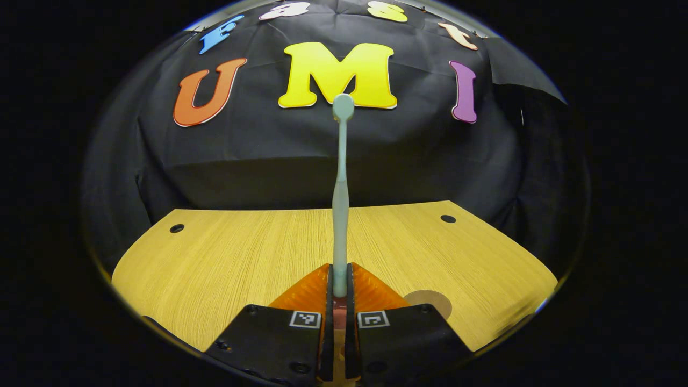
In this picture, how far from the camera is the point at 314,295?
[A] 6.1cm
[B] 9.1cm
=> B
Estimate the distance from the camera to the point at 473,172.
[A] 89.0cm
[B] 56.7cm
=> B
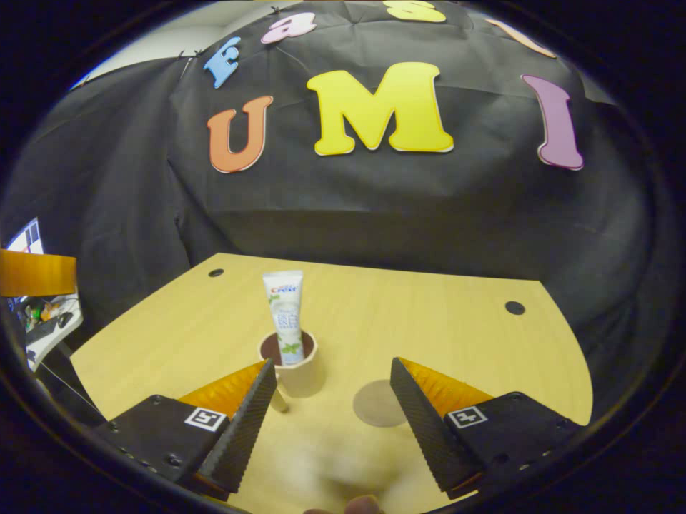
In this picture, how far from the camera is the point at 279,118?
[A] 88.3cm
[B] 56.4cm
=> B
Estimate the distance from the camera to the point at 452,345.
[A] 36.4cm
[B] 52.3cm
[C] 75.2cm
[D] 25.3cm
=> A
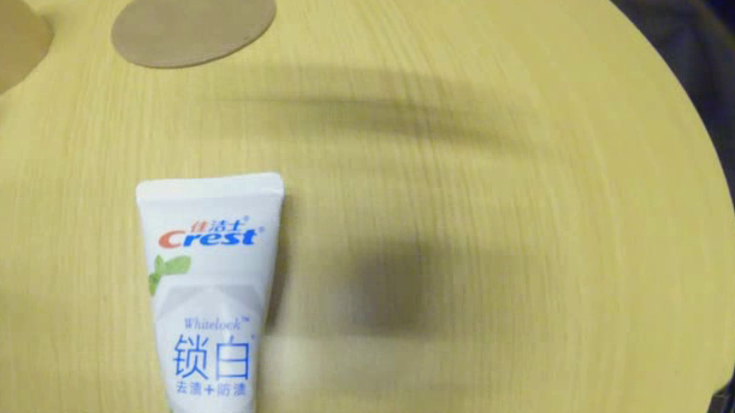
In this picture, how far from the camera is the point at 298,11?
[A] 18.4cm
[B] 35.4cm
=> A
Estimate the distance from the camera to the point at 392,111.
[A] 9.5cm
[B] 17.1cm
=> B
